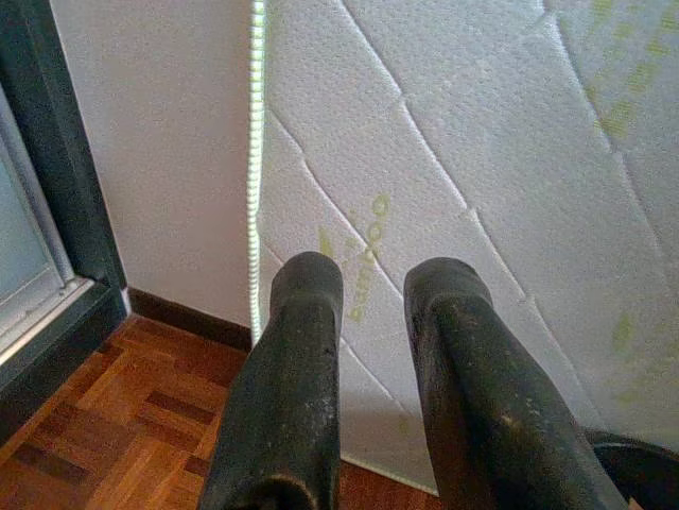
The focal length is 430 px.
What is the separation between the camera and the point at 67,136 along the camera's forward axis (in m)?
0.59

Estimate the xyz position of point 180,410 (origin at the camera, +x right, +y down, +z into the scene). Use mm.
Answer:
(-277, 261, 742)

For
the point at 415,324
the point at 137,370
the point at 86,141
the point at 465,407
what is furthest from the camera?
the point at 137,370

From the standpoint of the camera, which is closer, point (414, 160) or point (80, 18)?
point (414, 160)

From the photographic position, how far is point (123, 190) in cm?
66.4

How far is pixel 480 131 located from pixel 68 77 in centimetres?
53.6

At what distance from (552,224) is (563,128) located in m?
0.08

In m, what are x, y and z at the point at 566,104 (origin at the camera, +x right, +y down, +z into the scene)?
(0.145, -0.099, 0.276)

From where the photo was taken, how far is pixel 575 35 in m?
0.25

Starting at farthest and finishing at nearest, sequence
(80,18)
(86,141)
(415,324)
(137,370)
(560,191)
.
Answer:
1. (137,370)
2. (86,141)
3. (80,18)
4. (560,191)
5. (415,324)

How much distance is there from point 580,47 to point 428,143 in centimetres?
11.1

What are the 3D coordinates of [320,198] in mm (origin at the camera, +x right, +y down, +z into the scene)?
(-19, -53, 383)

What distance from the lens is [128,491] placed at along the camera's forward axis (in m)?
0.64

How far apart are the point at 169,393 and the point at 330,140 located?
24.02 inches

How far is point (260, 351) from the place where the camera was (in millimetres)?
69

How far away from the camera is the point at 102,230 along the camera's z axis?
2.403ft

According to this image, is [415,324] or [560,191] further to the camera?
[560,191]

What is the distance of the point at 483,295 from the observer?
0.08 m

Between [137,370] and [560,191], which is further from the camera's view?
[137,370]

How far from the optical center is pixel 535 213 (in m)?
0.33

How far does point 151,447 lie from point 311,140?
0.60 metres

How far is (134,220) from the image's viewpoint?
703 mm

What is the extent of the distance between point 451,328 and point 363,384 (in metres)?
0.49
